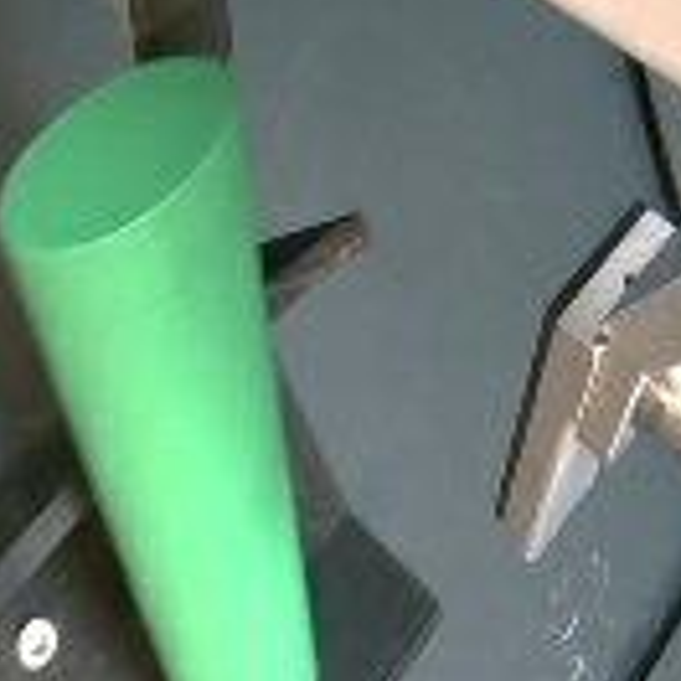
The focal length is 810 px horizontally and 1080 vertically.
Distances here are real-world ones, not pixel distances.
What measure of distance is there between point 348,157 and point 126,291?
170mm

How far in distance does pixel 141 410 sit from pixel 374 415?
0.158 m

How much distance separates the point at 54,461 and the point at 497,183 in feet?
0.653

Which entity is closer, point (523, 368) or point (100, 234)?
point (100, 234)

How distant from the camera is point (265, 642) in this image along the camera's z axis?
19.1 cm

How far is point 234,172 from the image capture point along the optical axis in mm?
133

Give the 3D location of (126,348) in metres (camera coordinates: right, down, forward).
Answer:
(-0.034, 0.001, 0.127)

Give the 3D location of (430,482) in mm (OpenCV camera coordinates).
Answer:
(34, 40, 300)

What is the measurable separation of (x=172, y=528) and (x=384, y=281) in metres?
0.151

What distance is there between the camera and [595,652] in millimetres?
352

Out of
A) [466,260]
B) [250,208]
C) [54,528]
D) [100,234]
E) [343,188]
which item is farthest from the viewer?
[466,260]

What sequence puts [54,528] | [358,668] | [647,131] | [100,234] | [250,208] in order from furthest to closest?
[647,131]
[358,668]
[54,528]
[250,208]
[100,234]

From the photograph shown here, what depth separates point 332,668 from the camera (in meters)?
0.242

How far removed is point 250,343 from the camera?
148mm

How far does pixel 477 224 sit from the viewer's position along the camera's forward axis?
0.318m

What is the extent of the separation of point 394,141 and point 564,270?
95 mm

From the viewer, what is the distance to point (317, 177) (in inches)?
10.88

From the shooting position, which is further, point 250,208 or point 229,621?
point 229,621

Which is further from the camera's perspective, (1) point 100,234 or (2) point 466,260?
(2) point 466,260

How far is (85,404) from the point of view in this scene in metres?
0.134

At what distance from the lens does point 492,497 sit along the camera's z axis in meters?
0.318

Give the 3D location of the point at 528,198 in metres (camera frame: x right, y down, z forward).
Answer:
(0.076, -0.042, 0.334)

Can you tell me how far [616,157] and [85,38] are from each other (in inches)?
9.25
